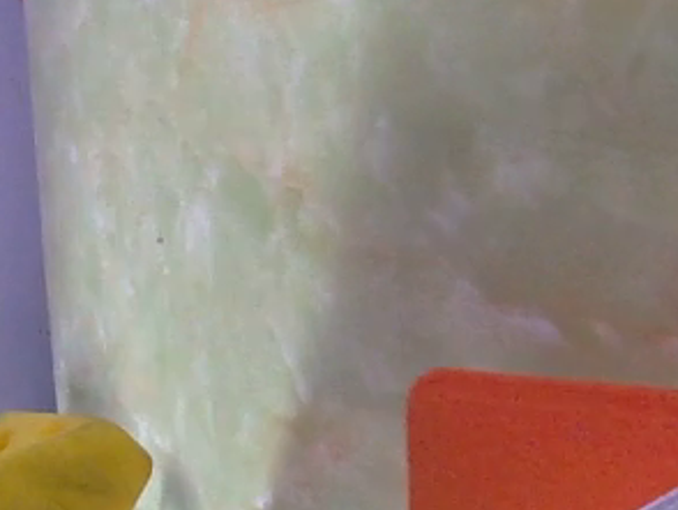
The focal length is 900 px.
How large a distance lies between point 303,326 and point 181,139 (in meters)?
0.099

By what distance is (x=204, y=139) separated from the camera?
31.1 cm

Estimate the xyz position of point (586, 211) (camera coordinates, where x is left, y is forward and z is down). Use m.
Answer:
(-0.046, 0.163, -0.008)

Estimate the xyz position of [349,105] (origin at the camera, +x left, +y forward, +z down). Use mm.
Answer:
(-3, 229, -38)

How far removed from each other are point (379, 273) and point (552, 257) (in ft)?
0.205

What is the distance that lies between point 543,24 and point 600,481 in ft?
0.281

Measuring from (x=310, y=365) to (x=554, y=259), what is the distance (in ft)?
0.361

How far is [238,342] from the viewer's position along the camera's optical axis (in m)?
0.307

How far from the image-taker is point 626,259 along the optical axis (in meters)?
0.156

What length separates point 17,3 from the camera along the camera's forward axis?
0.578 meters

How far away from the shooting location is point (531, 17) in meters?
0.169

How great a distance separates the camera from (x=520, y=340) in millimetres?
184

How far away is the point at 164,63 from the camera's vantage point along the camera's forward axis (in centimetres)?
33.2

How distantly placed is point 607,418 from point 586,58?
0.221ft

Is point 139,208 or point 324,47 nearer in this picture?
point 324,47

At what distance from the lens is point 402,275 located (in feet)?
0.716

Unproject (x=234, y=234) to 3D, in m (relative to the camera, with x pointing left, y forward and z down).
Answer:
(0.034, 0.299, -0.007)

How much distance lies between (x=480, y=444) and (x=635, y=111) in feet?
0.205

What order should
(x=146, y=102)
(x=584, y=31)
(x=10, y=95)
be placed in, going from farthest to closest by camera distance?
1. (x=10, y=95)
2. (x=146, y=102)
3. (x=584, y=31)

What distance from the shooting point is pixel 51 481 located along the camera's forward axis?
0.182m

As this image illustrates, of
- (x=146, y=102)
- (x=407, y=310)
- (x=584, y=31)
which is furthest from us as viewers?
(x=146, y=102)

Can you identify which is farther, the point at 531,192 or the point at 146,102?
the point at 146,102
